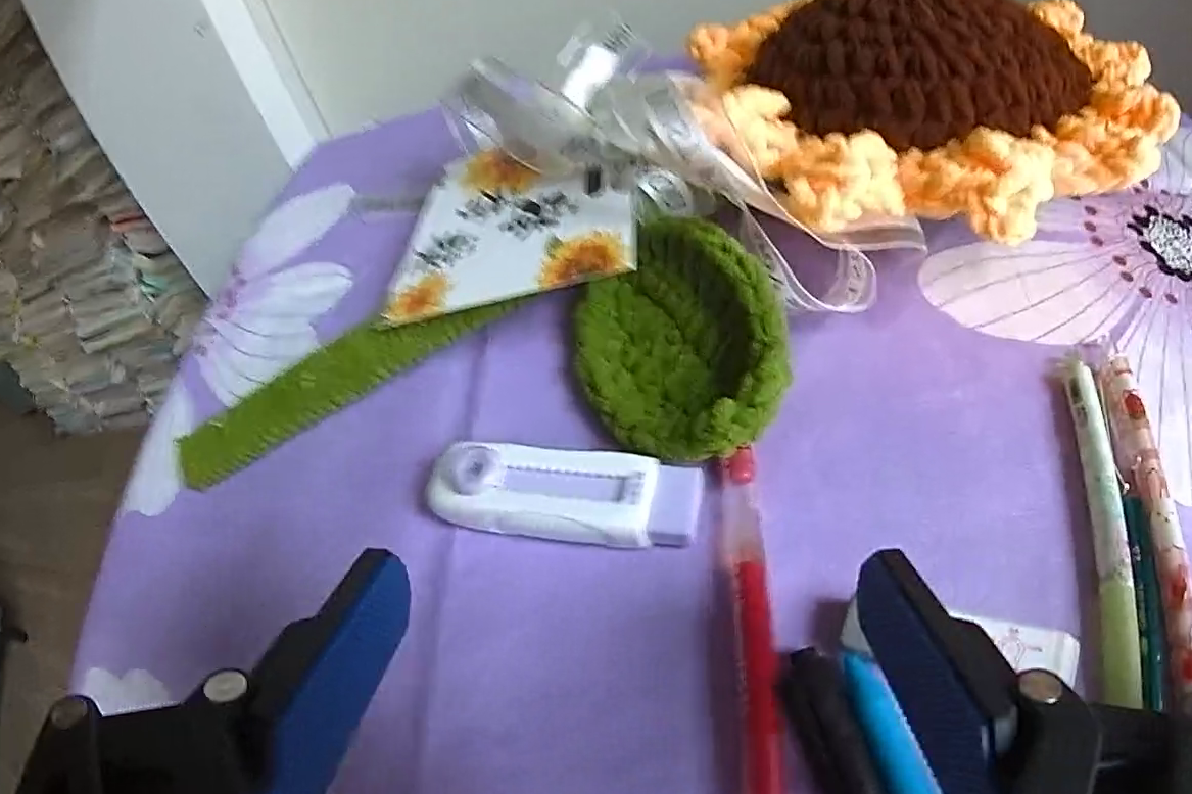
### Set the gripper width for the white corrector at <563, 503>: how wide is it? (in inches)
Approximately 1.0 in

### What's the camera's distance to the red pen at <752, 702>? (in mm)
Approximately 129 mm

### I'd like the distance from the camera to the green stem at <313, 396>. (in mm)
Approximately 202 mm

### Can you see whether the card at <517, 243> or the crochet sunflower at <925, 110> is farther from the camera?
The card

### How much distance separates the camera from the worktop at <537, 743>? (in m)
Approximately 0.136 m

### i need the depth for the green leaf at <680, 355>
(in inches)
Approximately 7.3 in

